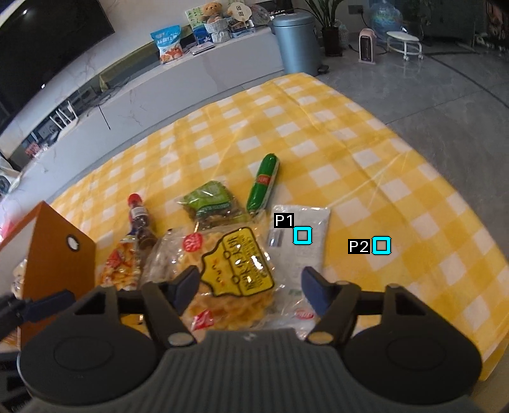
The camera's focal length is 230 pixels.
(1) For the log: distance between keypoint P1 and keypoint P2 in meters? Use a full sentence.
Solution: The direct distance between keypoint P1 and keypoint P2 works out to 0.082 metres.
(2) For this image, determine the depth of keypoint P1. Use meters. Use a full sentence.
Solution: The distance from the camera to keypoint P1 is 0.232 metres.
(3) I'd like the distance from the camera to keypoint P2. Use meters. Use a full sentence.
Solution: The image puts keypoint P2 at a depth of 0.211 metres.
